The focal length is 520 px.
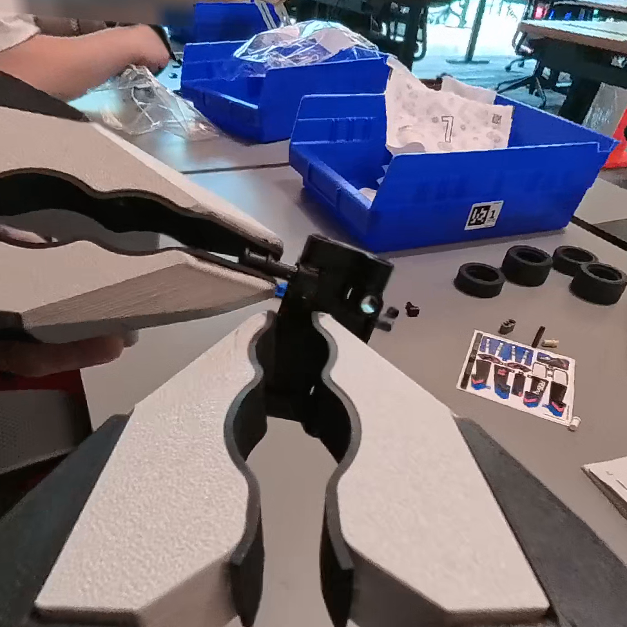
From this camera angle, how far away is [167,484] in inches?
3.02

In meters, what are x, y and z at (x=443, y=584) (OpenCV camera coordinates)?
(0.016, 0.035, 0.064)

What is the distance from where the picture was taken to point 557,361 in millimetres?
417

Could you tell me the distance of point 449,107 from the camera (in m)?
0.689

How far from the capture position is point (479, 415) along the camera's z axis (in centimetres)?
35.5

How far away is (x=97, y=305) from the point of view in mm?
129

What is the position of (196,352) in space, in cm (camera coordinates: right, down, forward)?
(-8.8, 3.2, 38.3)

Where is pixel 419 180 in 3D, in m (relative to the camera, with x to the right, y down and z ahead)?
(0.097, -0.119, 0.502)

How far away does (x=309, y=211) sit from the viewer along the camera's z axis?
619mm

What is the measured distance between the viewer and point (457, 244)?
0.581 m

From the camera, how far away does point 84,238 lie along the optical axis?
13.3cm

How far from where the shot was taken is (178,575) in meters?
0.063
